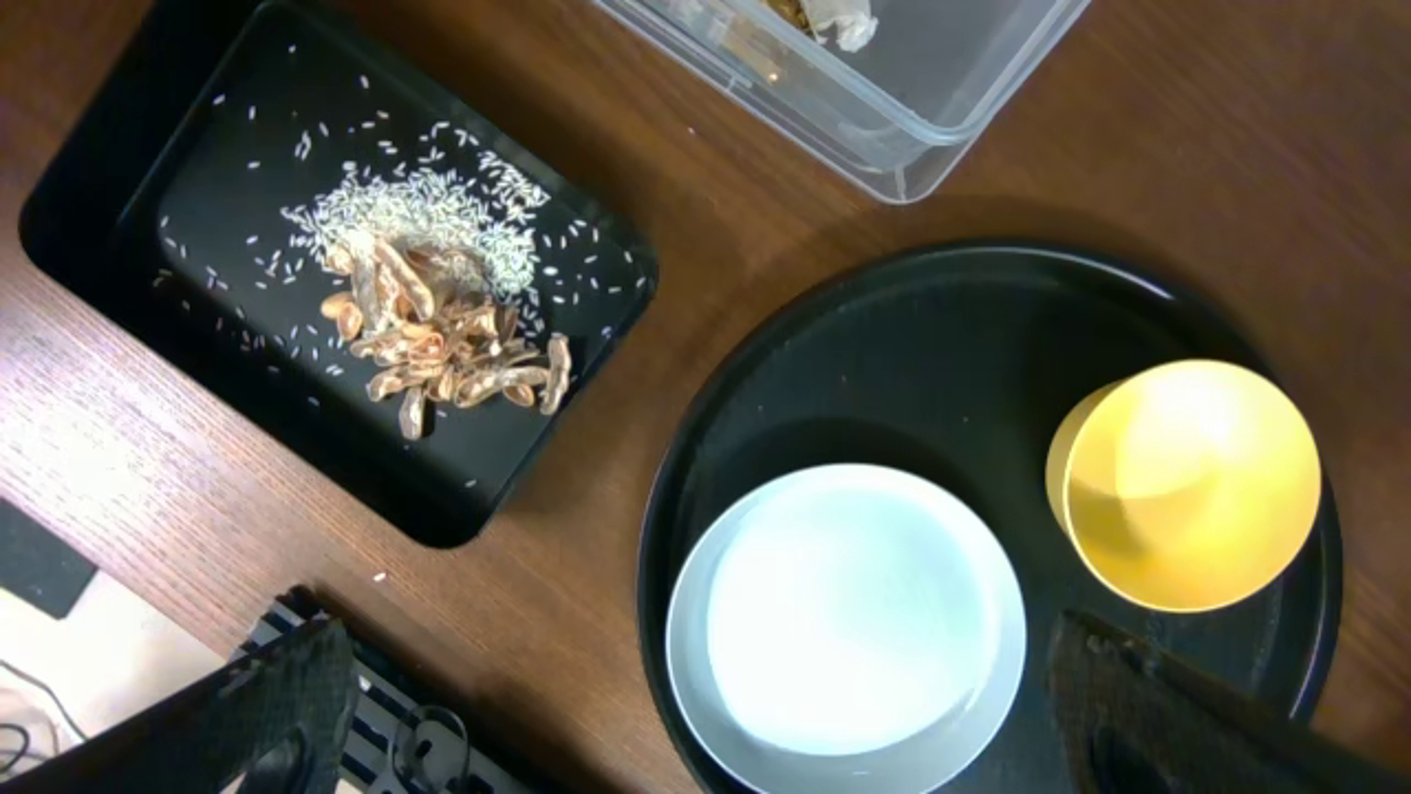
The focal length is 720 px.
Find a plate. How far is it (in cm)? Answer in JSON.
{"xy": [849, 629], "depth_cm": 39.0}
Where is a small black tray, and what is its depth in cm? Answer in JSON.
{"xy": [133, 221], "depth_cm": 38.0}
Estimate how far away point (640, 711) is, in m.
0.40
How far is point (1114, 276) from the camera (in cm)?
36.2
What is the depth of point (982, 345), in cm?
38.0
